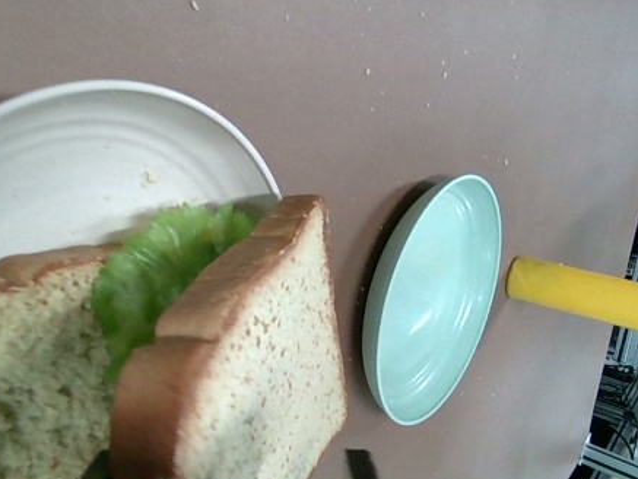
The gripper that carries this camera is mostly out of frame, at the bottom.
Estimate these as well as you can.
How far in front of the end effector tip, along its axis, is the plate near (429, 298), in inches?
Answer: 12.2
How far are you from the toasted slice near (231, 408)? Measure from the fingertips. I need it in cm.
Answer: 2.5
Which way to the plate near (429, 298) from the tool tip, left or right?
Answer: right
